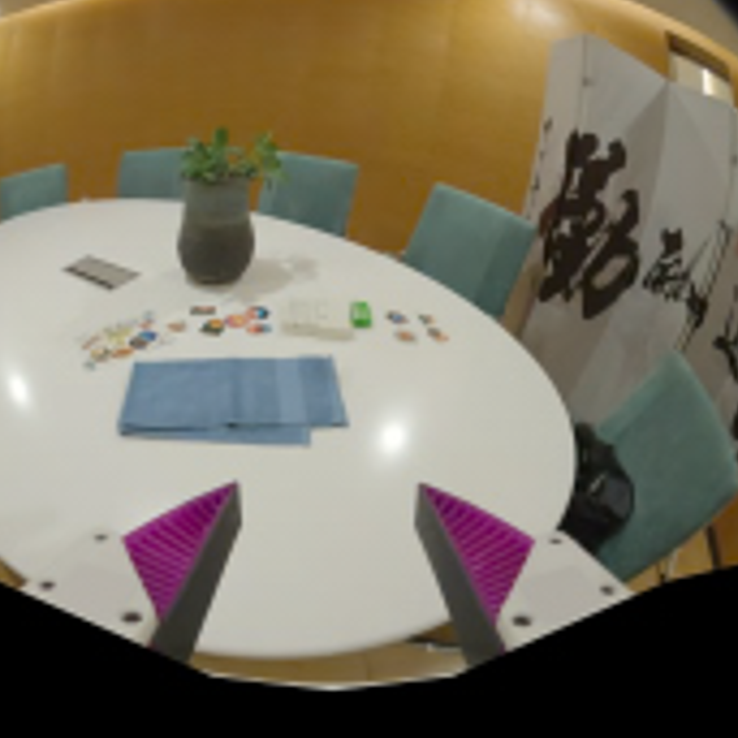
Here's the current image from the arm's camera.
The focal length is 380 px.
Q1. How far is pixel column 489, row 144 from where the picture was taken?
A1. about 2.20 m

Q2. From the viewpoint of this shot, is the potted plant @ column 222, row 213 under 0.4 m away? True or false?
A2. false

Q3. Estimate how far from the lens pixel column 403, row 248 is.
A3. about 2.94 m

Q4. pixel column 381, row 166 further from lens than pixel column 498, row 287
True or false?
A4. true

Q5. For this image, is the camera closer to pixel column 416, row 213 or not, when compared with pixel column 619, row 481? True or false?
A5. false

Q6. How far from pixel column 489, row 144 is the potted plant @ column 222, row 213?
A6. about 2.20 m

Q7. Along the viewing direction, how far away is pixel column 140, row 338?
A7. about 0.69 m

